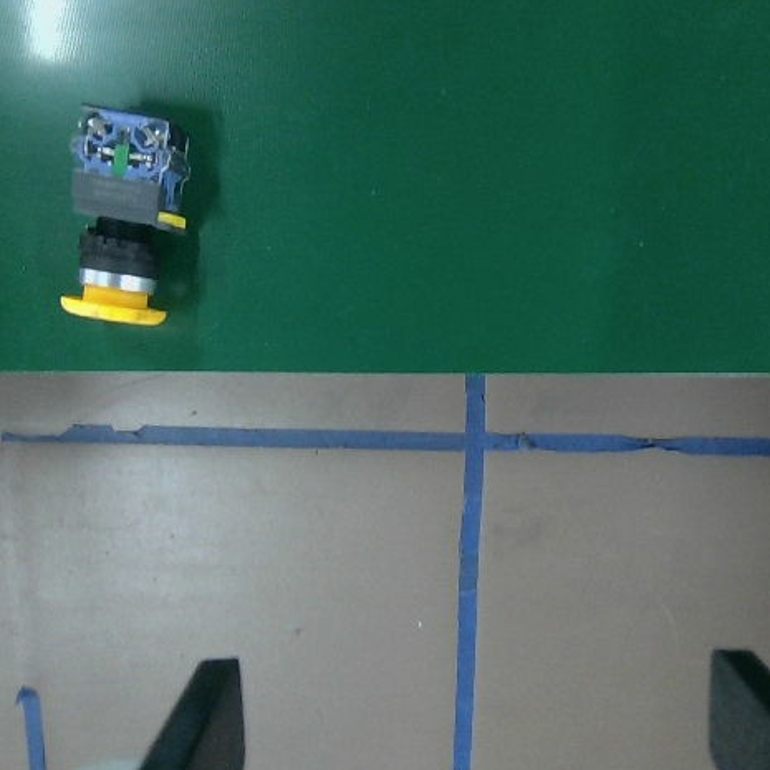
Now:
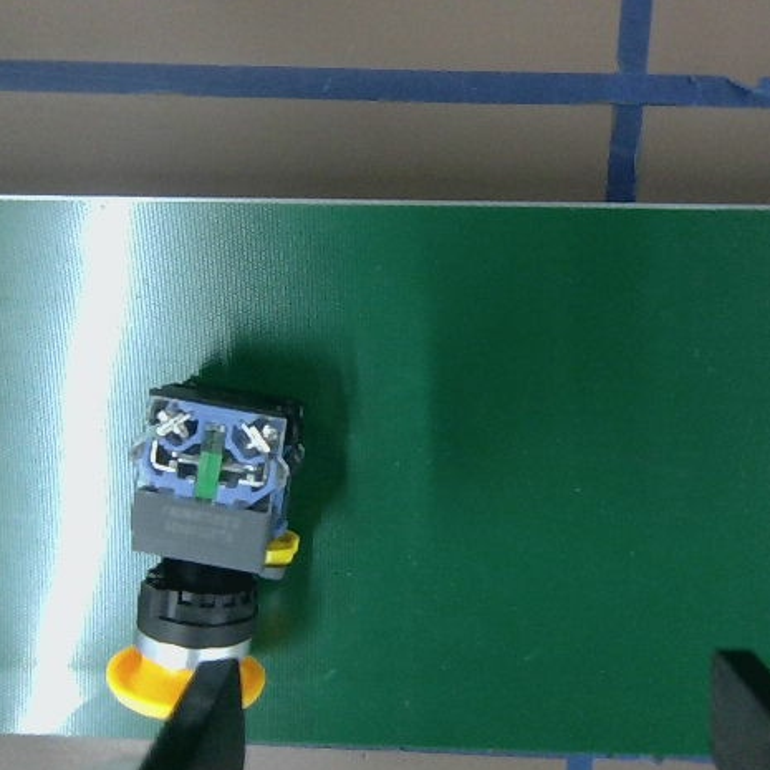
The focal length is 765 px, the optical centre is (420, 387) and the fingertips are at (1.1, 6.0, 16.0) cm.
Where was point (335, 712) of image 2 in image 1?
[219, 353]
